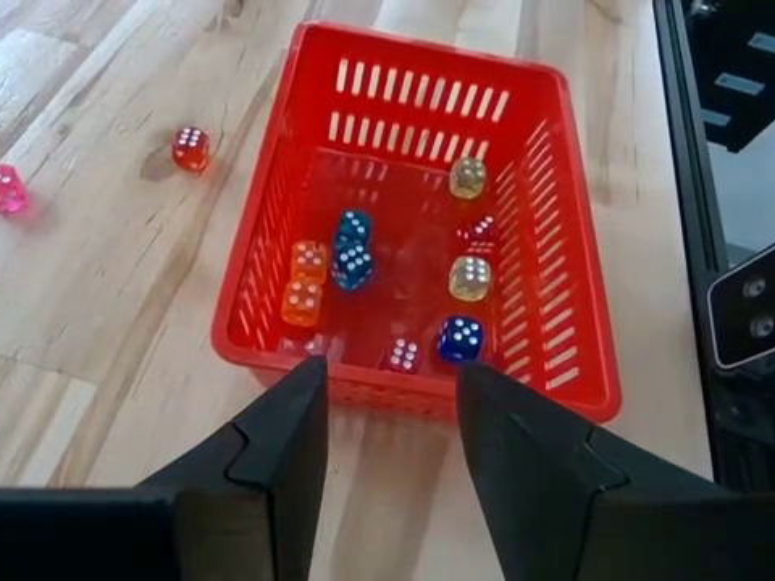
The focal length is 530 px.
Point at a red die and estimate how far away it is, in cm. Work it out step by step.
Position in the image: (192, 149)
Opposite edges: (191, 128), (191, 171)
Size in the image = 171 − 128 = 43 px
True size ≈ 1.9 cm
Depth = focal length × true size ÷ size in the image = 530 × 1.9 ÷ 43 = 23.4 cm
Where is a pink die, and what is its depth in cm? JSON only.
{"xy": [2, 188], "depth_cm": 20.7}
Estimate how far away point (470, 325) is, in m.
0.197
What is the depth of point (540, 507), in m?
0.069
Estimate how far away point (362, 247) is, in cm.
20.9
